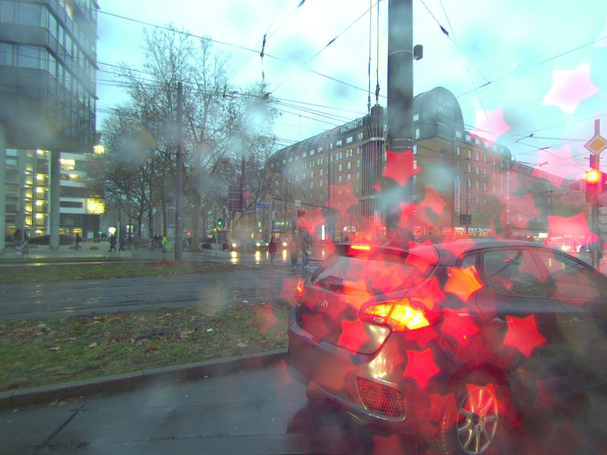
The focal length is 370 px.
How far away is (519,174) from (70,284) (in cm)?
1393

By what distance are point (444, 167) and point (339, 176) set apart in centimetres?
6771

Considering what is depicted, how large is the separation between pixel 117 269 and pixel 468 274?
16.4 metres

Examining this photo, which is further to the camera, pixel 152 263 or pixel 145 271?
pixel 152 263

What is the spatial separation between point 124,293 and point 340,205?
21.6 feet

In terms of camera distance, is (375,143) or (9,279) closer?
(375,143)

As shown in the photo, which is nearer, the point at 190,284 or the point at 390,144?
the point at 390,144

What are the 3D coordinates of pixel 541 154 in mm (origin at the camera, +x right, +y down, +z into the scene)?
(6820, -2011, 10654)

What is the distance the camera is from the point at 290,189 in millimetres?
21372

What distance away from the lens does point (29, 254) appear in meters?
25.5

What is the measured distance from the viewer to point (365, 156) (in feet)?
20.4

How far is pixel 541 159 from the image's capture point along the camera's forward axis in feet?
35.0

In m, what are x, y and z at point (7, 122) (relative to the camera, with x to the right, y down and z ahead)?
(-23.87, -8.14, 30.30)

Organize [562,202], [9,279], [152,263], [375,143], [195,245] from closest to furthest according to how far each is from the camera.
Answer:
[375,143]
[562,202]
[9,279]
[152,263]
[195,245]

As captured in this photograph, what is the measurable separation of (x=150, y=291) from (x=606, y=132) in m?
12.9

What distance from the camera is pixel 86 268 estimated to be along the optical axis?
16.1 meters

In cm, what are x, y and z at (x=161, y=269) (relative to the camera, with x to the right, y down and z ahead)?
(-608, 173, 1607)

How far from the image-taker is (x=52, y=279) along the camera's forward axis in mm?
12566

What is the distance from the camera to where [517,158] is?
11.0m

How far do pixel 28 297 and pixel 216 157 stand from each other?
24.7 m

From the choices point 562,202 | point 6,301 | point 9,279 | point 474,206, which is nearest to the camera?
point 6,301

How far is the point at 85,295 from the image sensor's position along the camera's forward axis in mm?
9391

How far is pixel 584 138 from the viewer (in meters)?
10.1
